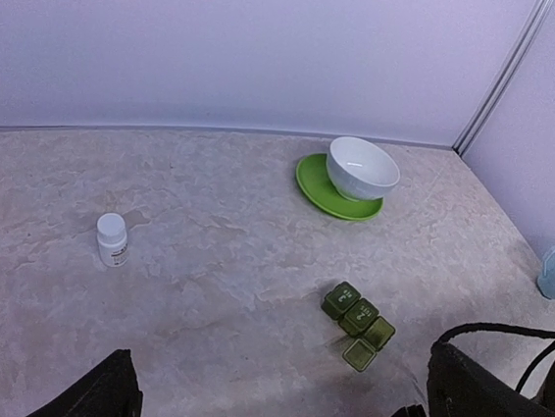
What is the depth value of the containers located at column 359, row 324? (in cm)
Roughly 36.3 cm
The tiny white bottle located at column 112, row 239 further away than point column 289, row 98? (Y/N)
N
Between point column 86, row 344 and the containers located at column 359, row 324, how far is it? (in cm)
Roughly 28.6 cm
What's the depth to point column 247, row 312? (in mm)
Roughly 365 mm
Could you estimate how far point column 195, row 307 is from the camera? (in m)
Roughly 0.351 m
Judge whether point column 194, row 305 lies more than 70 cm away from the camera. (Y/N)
N
